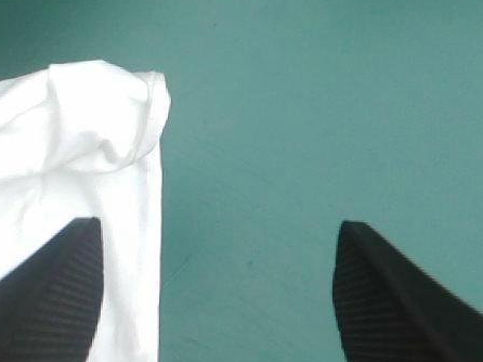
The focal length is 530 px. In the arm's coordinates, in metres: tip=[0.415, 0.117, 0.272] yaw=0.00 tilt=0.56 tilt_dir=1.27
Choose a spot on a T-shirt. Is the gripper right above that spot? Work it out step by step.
T-shirt: pixel (0, 168)
Spot straight below the gripper: (154, 226)
Offset right in the image ≈ -0.084 m
Offset up in the image ≈ 0.030 m
Image right, in the arm's axes = (cos(yaw), sin(yaw)) = (cos(0.00), sin(0.00)) = (1.000, 0.000)
Image up, in the arm's axes = (-sin(yaw), cos(yaw)) = (0.000, 1.000)
Move = offset right × image right + offset up × image up = -0.084 × (1.000, 0.000) + 0.030 × (0.000, 1.000) = (-0.084, 0.030) m
Target = tip + move = (0.415, 0.117) + (-0.084, 0.030) = (0.331, 0.147) m
Distance to move = √((-0.084)² + 0.030²) = 0.089 m
Lined up (within 0.02 m)? 0.089 ≥ 0.02, so no
